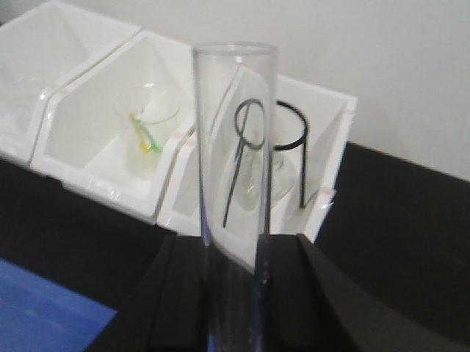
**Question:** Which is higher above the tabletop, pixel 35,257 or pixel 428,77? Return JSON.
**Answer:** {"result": "pixel 428,77"}

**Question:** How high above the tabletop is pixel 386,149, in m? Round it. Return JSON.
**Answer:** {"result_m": 0.02}

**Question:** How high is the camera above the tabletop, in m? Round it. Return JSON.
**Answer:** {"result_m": 0.37}

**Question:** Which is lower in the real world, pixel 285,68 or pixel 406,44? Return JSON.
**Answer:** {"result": "pixel 285,68"}

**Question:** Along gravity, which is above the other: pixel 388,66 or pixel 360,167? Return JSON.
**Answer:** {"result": "pixel 388,66"}

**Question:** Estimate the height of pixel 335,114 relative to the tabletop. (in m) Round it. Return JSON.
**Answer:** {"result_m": 0.09}

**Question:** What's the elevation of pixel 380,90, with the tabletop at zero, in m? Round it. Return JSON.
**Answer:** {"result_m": 0.11}

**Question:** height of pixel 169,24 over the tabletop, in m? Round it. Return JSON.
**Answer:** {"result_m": 0.11}

